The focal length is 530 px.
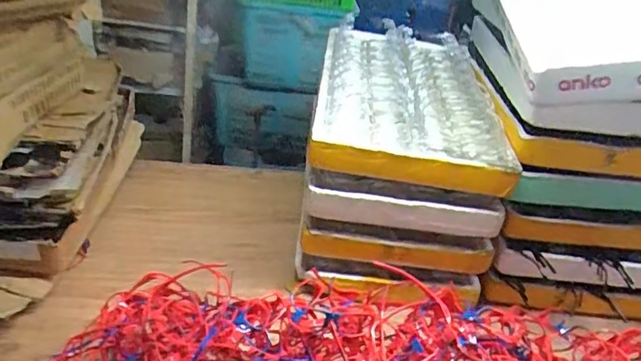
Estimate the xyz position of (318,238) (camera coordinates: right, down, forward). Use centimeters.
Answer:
(-0.4, 10.9, 100.0)

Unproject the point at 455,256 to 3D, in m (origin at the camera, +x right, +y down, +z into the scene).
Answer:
(0.254, 0.143, 1.008)

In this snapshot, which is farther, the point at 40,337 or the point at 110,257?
the point at 110,257

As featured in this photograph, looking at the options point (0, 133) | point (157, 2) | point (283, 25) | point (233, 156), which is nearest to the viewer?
point (0, 133)

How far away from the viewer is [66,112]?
0.978 metres

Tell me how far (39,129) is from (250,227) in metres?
0.477

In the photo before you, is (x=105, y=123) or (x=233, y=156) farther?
(x=233, y=156)

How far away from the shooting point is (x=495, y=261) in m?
1.035

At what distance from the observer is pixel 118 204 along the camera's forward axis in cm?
121.1

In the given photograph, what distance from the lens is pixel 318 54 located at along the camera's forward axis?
226.1 centimetres

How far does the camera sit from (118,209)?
3.918 feet

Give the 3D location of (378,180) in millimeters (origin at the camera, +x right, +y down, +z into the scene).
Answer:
(101, 1, 930)

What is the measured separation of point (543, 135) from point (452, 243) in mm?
253

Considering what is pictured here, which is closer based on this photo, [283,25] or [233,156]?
[283,25]

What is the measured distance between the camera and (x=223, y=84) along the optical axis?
225.0cm

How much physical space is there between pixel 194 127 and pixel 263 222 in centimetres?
118.2

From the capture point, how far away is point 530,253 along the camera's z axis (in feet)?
3.384

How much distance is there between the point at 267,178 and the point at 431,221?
524mm

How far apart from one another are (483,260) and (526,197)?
147 millimetres

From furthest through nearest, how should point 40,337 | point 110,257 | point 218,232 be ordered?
1. point 218,232
2. point 110,257
3. point 40,337

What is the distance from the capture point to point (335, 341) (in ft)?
2.514

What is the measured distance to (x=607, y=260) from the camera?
1032 mm

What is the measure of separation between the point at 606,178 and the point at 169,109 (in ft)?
5.876
